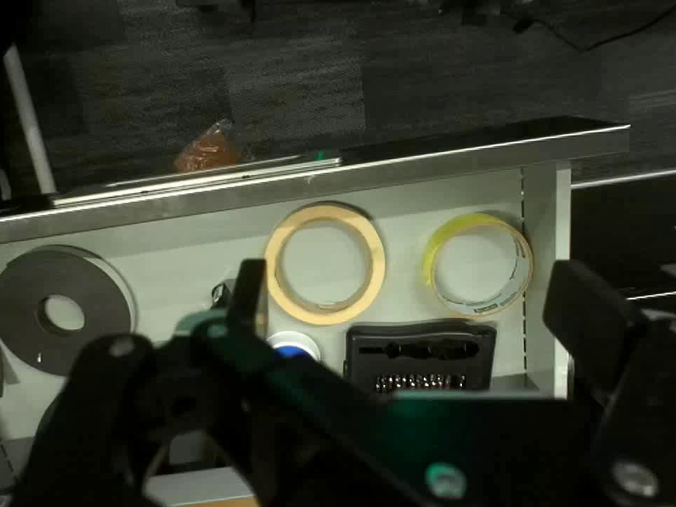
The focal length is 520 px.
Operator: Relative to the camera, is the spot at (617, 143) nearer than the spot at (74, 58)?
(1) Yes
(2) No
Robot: 1
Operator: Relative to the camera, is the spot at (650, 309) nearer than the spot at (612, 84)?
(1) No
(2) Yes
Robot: 2
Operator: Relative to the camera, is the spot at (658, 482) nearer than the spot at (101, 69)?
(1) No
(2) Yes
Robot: 2
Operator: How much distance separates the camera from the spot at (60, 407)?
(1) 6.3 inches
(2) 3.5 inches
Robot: 2
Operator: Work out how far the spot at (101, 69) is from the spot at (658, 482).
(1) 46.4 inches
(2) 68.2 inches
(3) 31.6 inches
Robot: 1
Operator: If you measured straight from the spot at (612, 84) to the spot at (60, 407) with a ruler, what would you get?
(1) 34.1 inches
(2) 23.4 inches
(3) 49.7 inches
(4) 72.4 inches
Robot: 3
